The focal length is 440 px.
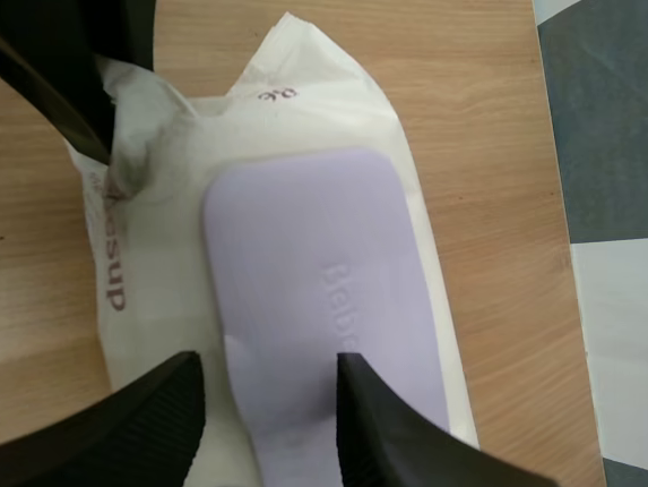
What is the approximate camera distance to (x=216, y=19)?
192mm

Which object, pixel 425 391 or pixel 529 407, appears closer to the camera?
pixel 425 391

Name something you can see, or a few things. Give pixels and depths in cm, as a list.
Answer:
- lilac lid [308, 280]: 12.4 cm

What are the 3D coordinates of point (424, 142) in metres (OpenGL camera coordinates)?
(0.056, 0.056, -0.243)

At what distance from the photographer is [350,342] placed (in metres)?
0.128

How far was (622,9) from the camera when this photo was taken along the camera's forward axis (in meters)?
0.264

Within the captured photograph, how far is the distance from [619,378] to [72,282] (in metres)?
0.329

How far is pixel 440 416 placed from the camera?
143 millimetres

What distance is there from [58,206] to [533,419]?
11.25 inches

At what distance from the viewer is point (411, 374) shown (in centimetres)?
13.7

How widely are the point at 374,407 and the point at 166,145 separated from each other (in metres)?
0.084

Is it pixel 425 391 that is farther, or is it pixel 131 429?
pixel 425 391

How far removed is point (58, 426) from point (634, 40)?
0.333 m

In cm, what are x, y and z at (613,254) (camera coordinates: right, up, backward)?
(18.9, -0.7, -28.4)

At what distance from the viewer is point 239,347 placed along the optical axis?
0.372 ft

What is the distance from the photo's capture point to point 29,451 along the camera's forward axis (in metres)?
0.062

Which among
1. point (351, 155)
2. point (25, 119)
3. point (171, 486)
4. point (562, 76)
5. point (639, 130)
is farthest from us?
point (562, 76)

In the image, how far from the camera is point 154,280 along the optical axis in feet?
0.377
